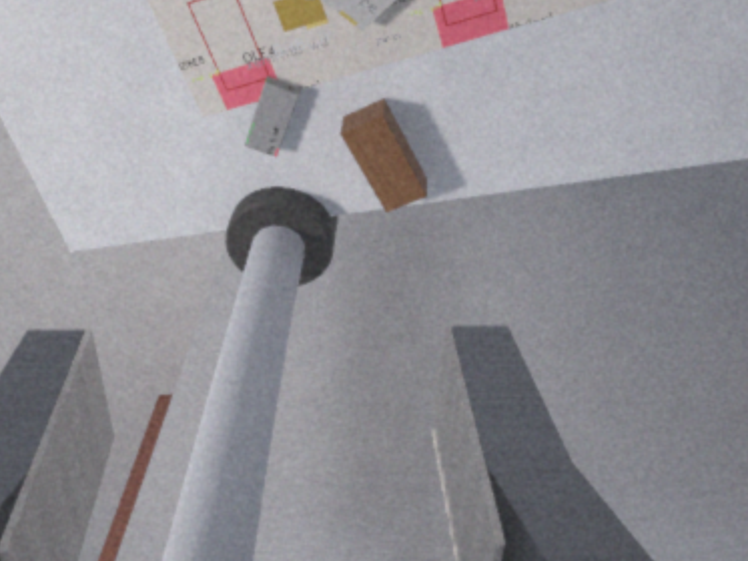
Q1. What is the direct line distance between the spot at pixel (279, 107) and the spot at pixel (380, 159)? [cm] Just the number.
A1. 8.2

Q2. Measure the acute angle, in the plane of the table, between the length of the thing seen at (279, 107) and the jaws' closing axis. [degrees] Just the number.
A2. 71

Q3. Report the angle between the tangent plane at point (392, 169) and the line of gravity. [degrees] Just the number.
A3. 90

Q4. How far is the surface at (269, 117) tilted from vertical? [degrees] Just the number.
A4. 90

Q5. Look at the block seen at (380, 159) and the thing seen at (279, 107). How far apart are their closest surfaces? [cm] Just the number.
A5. 3.7

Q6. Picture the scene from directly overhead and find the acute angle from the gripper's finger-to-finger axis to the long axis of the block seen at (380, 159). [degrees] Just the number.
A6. 61

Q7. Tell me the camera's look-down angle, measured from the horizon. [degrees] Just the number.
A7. 51

